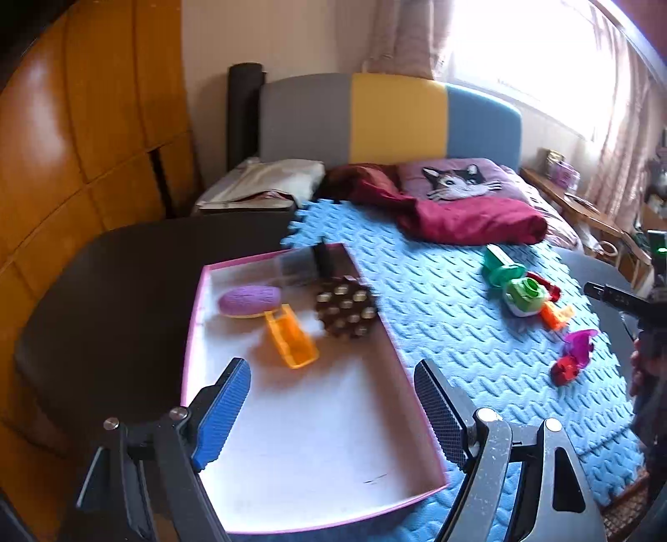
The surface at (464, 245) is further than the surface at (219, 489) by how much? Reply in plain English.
The extra depth of the surface at (464, 245) over the surface at (219, 489) is 24.5 cm.
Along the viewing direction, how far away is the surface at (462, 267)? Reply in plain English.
The surface at (462, 267) sits 35.1 cm from the camera.
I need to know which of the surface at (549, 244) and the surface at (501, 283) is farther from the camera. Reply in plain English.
Of the pair the surface at (549, 244) and the surface at (501, 283), the one farther out is the surface at (549, 244).
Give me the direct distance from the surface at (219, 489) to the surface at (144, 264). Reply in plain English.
The surface at (219, 489) and the surface at (144, 264) are 43.5 cm apart.
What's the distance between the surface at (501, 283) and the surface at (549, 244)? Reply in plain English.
The distance of the surface at (501, 283) from the surface at (549, 244) is about 30.7 cm.
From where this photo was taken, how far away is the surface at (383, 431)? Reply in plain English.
The surface at (383, 431) lies at roughly 18.9 cm from the camera.
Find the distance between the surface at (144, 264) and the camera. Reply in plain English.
From the viewpoint of this photo, the surface at (144, 264) is 40.4 cm away.
